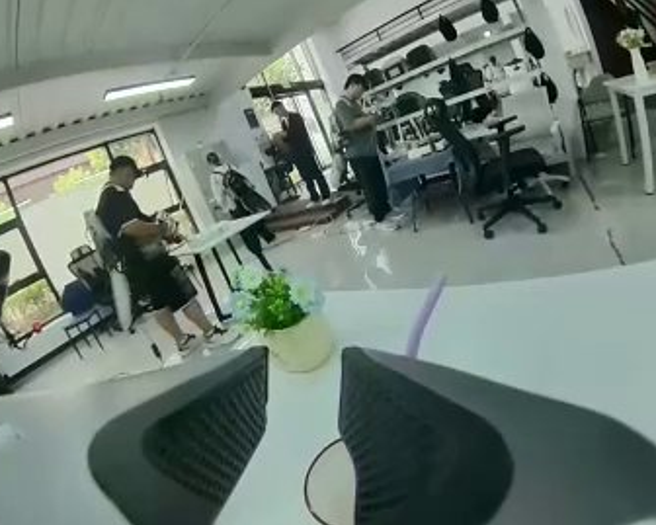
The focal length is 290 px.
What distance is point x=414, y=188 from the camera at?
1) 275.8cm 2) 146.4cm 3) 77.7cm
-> 1) 275.8cm
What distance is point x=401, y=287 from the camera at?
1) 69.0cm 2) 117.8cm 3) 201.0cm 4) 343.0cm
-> 3) 201.0cm
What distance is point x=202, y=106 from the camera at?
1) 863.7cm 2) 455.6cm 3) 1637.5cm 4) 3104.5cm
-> 2) 455.6cm
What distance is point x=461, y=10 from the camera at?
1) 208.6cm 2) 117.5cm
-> 1) 208.6cm
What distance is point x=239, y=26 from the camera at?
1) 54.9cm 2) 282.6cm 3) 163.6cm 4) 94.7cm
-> 2) 282.6cm
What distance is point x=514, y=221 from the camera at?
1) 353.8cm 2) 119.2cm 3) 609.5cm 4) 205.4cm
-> 4) 205.4cm
